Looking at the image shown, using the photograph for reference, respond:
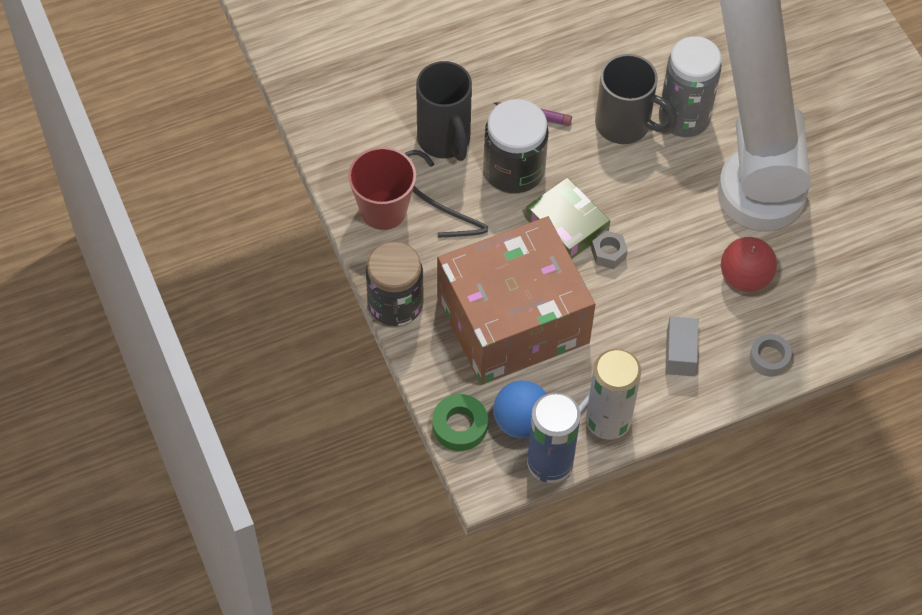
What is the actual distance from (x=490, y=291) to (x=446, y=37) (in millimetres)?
447

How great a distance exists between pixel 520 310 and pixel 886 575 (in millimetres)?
1136

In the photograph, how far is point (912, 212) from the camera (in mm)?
2403

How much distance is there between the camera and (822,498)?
314.2cm

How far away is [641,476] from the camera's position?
3158 millimetres

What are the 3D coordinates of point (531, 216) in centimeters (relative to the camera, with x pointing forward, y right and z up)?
(237.3, 8.6, 11.1)

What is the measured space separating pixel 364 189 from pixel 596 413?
42.1 centimetres

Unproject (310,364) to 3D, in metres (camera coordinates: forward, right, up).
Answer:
(3.250, -0.252, -0.095)

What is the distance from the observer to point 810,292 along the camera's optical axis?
2346 mm

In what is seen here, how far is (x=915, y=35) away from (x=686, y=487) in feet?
3.372

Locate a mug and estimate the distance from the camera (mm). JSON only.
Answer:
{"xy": [444, 110], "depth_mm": 2341}

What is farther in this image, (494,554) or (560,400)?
(494,554)

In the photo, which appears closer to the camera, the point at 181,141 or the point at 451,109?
the point at 451,109

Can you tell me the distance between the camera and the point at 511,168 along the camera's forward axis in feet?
7.728

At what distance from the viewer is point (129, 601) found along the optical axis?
3044 millimetres

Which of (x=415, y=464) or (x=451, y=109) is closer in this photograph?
(x=451, y=109)

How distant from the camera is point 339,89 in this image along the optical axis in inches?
97.73

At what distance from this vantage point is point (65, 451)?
3167 mm
